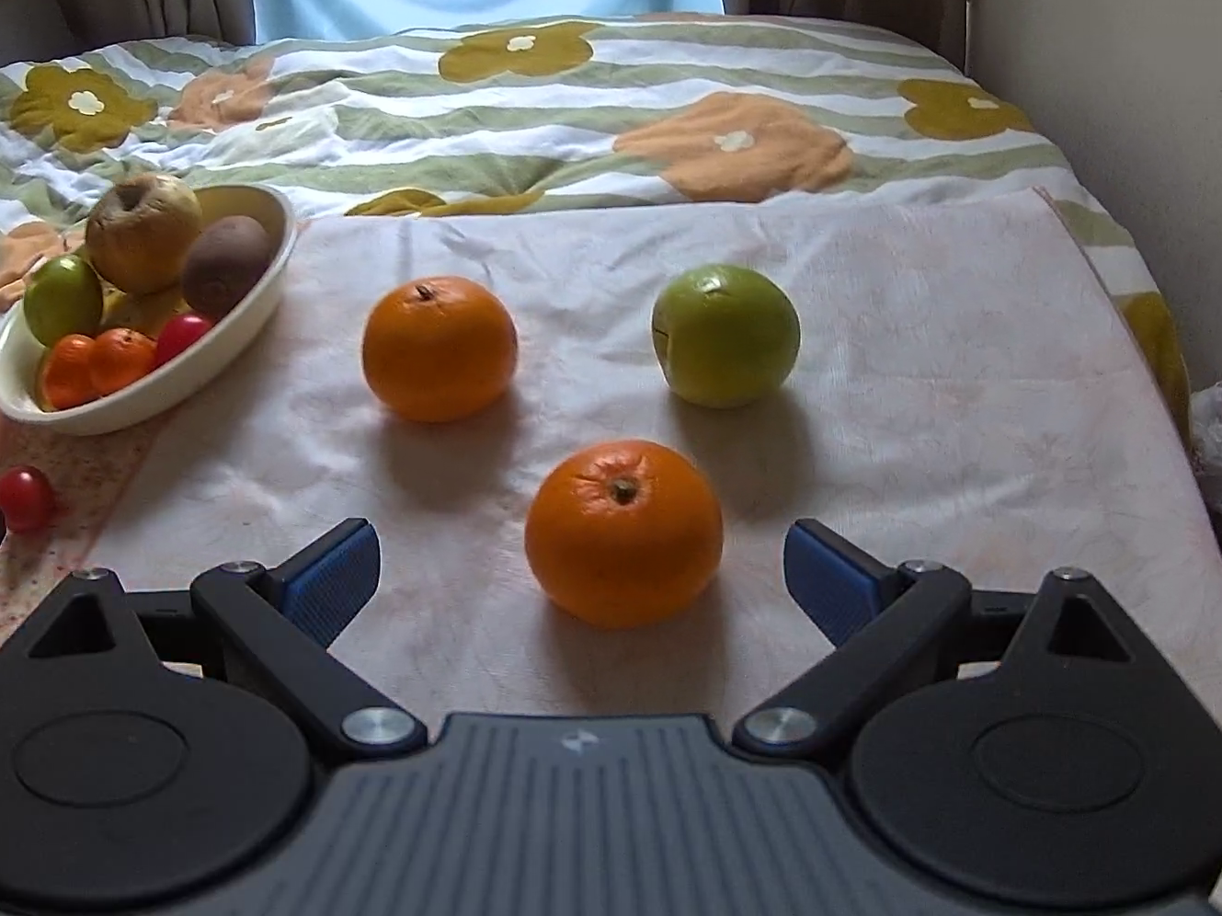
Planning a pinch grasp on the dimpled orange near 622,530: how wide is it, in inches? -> 2.2 in
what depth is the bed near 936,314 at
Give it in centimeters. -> 28.5 cm
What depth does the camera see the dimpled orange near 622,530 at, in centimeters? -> 17.9 cm
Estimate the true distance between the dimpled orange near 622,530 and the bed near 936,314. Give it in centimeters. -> 19.8 cm
